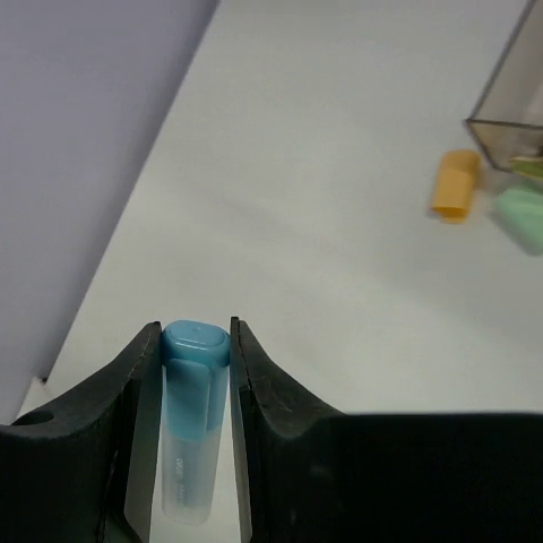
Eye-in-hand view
1. The yellow cap — real length in inches? No need to be exact. Use a full sentence.
At full length, the yellow cap measures close to 2 inches.
2. How wide does the hand have to open to take the yellow cap in inches? No need to be exact. Use a full sentence.
The breadth of the yellow cap is about 1 inch.
3. What distance is the yellow cap from the camera at in inches? No need to be exact. Use a full sentence.
In camera coordinates, the yellow cap has a depth of 11 inches.
